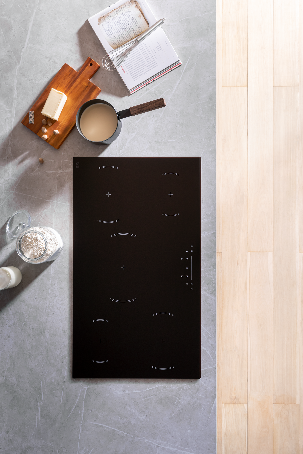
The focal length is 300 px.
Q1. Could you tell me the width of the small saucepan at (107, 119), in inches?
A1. Just about 6.4in.

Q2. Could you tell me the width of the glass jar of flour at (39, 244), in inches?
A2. Just about 5.2in.

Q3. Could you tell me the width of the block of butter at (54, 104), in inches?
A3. Just about 2.8in.

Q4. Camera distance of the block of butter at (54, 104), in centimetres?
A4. Maybe 116.9cm.

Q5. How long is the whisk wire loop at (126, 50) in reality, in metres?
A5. 0.308m, roughly.

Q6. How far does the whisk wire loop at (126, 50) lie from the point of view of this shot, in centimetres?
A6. About 119.5cm.

